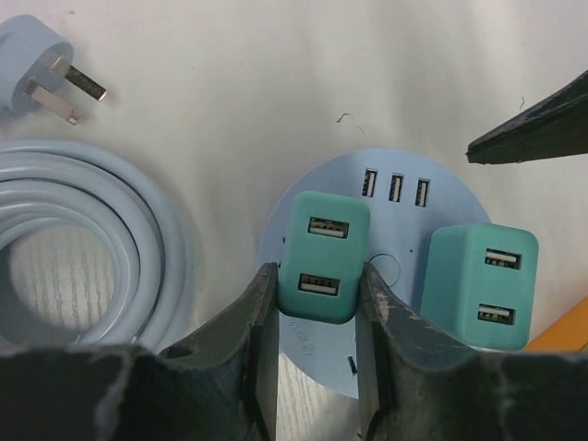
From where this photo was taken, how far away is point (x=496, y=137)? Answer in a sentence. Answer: The camera is 128 mm from point (x=496, y=137).
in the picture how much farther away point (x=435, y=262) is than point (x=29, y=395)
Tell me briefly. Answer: 112 mm, approximately.
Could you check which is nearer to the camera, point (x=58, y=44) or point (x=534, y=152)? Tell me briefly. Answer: Point (x=534, y=152).
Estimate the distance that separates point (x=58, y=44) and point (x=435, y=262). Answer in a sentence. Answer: It's about 175 mm.
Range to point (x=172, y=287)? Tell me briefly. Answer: Around 171 mm.
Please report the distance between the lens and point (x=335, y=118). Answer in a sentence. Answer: It's roughly 223 mm from the lens.
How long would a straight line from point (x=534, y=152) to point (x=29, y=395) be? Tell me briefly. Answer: Around 147 mm, point to point.
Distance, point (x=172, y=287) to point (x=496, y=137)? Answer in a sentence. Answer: It's about 137 mm.
